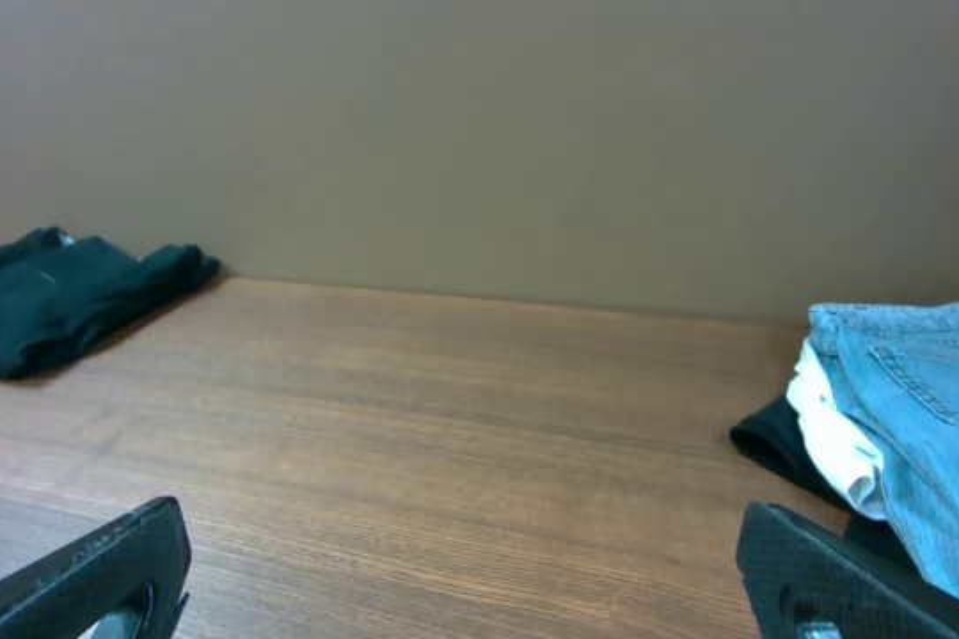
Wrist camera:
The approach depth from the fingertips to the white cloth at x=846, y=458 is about 22.0cm.
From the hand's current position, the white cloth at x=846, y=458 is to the right.
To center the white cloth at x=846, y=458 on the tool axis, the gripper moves 23.1cm to the right and 15.9cm down.
